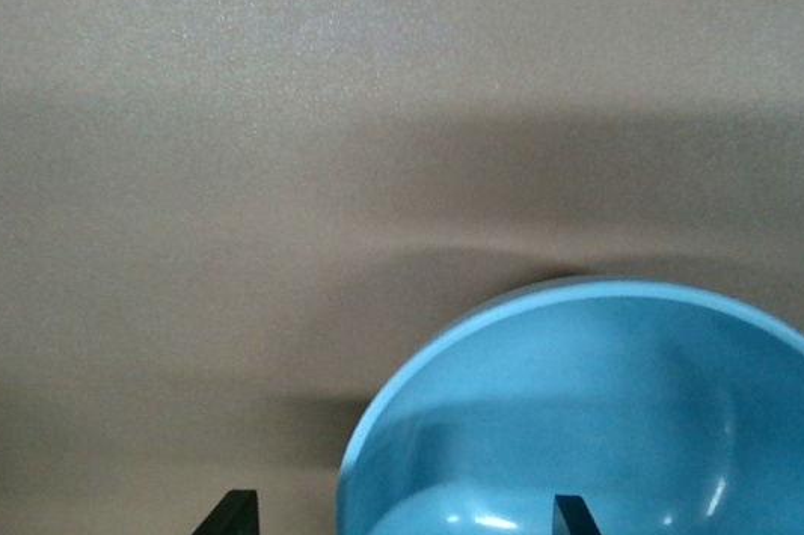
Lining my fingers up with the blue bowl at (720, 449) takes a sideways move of 96 mm right.
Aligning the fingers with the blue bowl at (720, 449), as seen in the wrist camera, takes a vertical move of 19 mm up.
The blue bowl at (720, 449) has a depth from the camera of 179 mm.
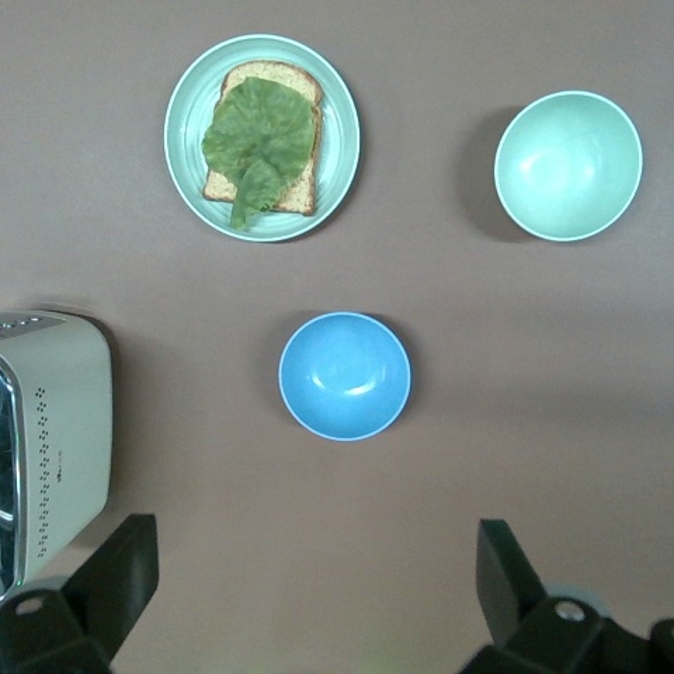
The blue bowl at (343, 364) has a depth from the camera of 597 mm.
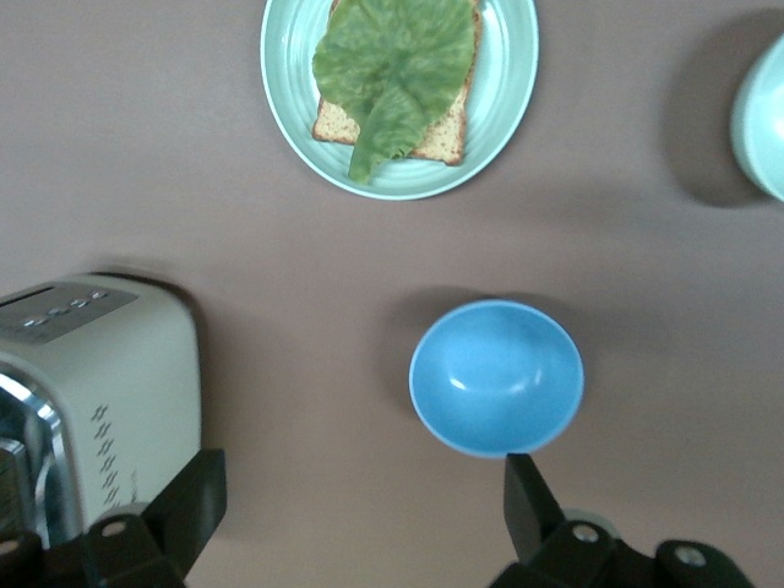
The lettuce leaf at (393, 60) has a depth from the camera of 333 mm.
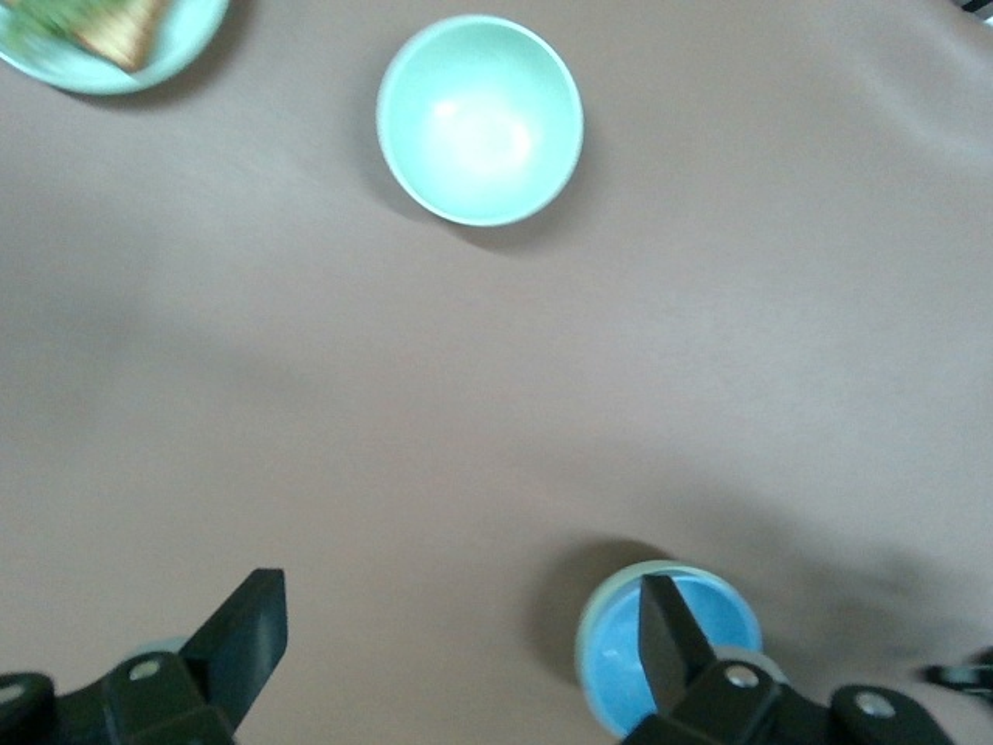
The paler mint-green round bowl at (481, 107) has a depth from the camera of 442 mm.
